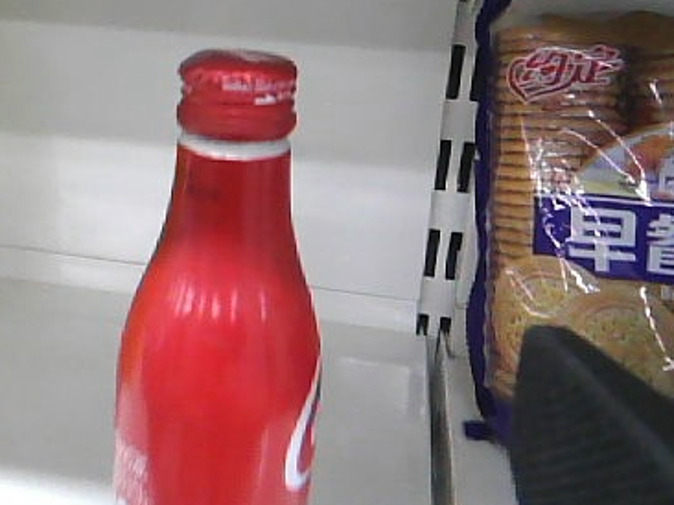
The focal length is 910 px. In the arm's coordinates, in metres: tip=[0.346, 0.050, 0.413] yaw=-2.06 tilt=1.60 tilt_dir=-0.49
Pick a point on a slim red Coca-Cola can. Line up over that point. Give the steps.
Slim red Coca-Cola can: at (220, 378)
Where the gripper would land: below the picture
Error right in the picture: about -0.002 m
Error up in the picture: about 0.085 m
Picture right, in the arm's axes = (cos(yaw), sin(yaw)) = (cos(-2.06), sin(-2.06)) = (-0.470, -0.883)
Picture up, in the arm's axes = (-sin(yaw), cos(yaw)) = (0.883, -0.470)
Move = error right * picture right + error up * picture up = -0.002 * (-0.470, -0.883) + 0.085 * (0.883, -0.470) = (0.076, -0.038) m
Target = tip + move = (0.346, 0.050) + (0.076, -0.038) = (0.422, 0.012) m
Length of the move = sqrt(0.076^2 + (-0.038)^2) = 0.085 m
Lined up before moving (within 0.02 m)? 0.085 >= 0.02, so no
